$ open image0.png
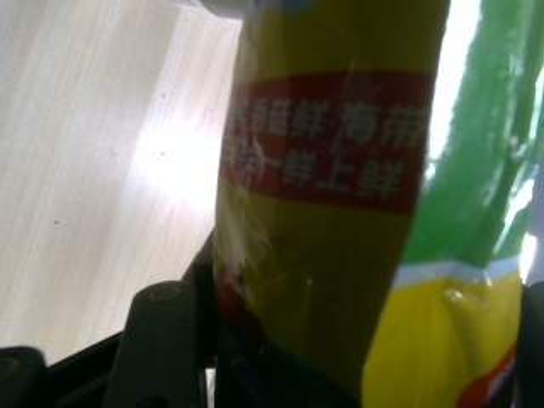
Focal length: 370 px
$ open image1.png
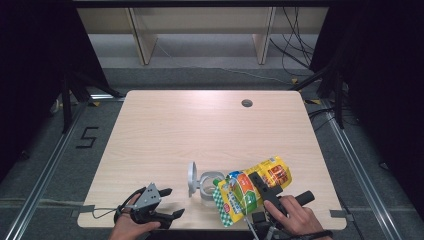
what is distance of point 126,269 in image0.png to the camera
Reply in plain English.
Along the camera's viewing axis, point 126,269 in image0.png is 267 mm out.
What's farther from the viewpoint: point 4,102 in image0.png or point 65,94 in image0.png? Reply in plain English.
Of the pair point 4,102 in image0.png and point 65,94 in image0.png, the one farther out is point 65,94 in image0.png.
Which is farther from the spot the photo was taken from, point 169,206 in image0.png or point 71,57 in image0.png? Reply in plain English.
Between point 169,206 in image0.png and point 71,57 in image0.png, the one lying at greater depth is point 169,206 in image0.png.
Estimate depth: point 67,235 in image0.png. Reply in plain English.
The photo places point 67,235 in image0.png at a depth of 207 mm.
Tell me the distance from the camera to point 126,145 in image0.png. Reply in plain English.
Point 126,145 in image0.png lies at roughly 232 mm from the camera.
